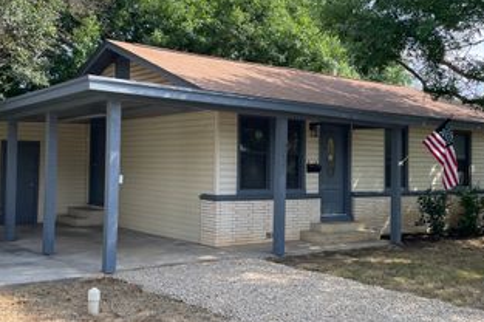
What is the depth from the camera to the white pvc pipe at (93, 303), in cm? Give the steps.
Edges: (93, 287), (93, 315)
Actual span parallel to the image plane ≈ 30.4 cm
Span in pixels = 315 − 287 = 28 px
Focal length ≈ 590 px
Depth = focal length × actual span ÷ span in pixels = 590 × 30.4 ÷ 28 = 640.6 cm
